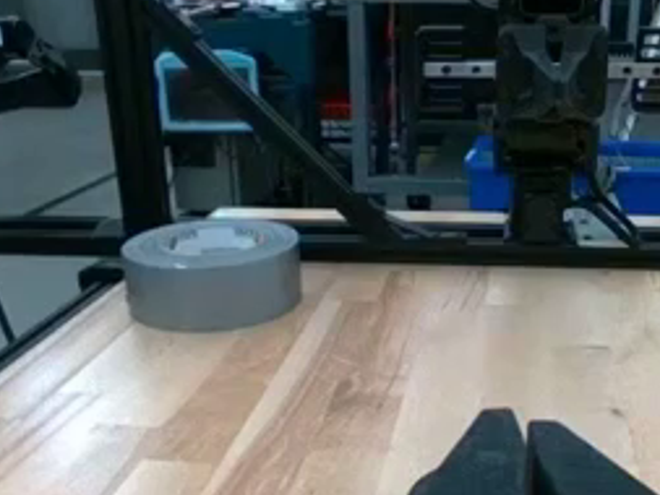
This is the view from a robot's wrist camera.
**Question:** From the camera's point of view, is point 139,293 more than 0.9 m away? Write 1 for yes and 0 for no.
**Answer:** 0

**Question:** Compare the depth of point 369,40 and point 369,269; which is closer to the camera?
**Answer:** That's point 369,269.

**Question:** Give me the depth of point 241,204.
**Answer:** 2.955 m, roughly.

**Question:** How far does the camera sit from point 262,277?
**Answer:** Point 262,277 sits about 0.640 m away.

